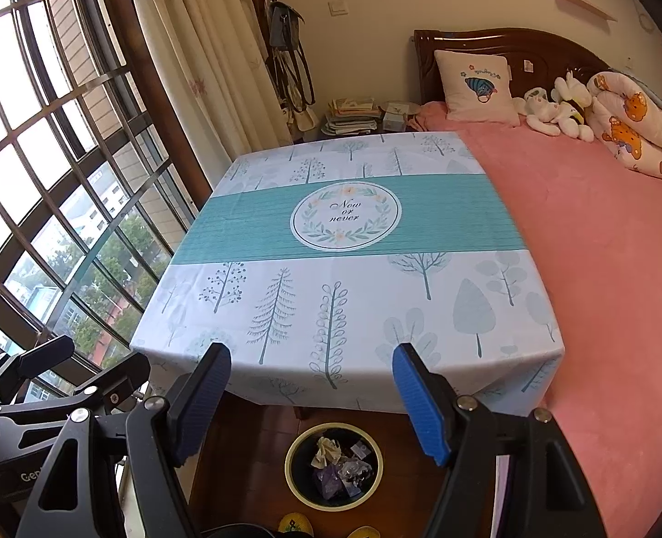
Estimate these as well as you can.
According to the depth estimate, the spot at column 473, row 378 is 32.4cm from the camera.
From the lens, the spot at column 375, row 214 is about 53.7cm away.
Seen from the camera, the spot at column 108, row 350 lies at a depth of 65.9cm.
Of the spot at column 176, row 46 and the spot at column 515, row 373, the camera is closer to the spot at column 515, row 373.
